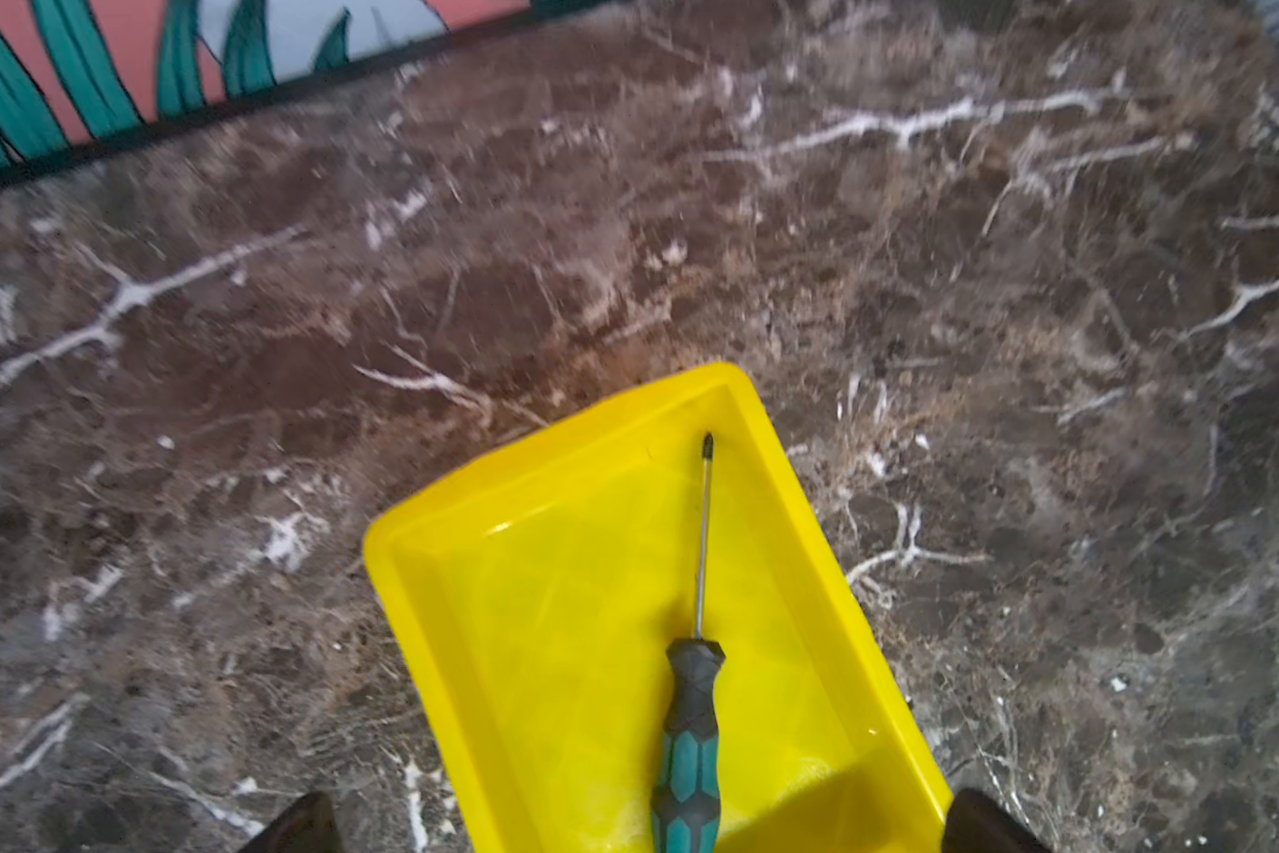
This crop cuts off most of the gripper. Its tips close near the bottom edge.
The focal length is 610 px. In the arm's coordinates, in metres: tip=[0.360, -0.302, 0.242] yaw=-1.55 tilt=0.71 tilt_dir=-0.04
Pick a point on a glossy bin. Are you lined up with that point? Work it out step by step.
Glossy bin: pixel (531, 566)
Going straight down, the gripper lands at: (611, 699)
Offset right in the image ≈ -0.043 m
Offset up in the image ≈ 0.063 m
Image right, in the arm's axes = (cos(yaw), sin(yaw)) = (cos(-1.55), sin(-1.55)) = (0.021, -1.000)
Image up, in the arm's axes = (-sin(yaw), cos(yaw)) = (1.000, 0.021)
Move = offset right * image right + offset up * image up = -0.043 * (0.021, -1.000) + 0.063 * (1.000, 0.021) = (0.062, 0.044) m
Target = tip + move = (0.360, -0.302) + (0.062, 0.044) = (0.422, -0.258) m
Distance to move = sqrt(0.062^2 + 0.044^2) = 0.076 m
Lined up (within 0.02 m)? 0.076 >= 0.02, so no
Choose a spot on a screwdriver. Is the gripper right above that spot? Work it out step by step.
Screwdriver: pixel (688, 793)
Going straight down, the gripper lands at: (611, 699)
Offset right in the image ≈ 0.034 m
Offset up in the image ≈ -0.037 m
Image right, in the arm's axes = (cos(yaw), sin(yaw)) = (cos(-1.55), sin(-1.55)) = (0.021, -1.000)
Image up, in the arm's axes = (-sin(yaw), cos(yaw)) = (1.000, 0.021)
Move = offset right * image right + offset up * image up = 0.034 * (0.021, -1.000) + (-0.037) * (1.000, 0.021) = (-0.036, -0.035) m
Target = tip + move = (0.360, -0.302) + (-0.036, -0.035) = (0.324, -0.337) m
Distance to move = sqrt((-0.036)^2 + (-0.035)^2) = 0.050 m
Lined up (within 0.02 m)? 0.050 >= 0.02, so no
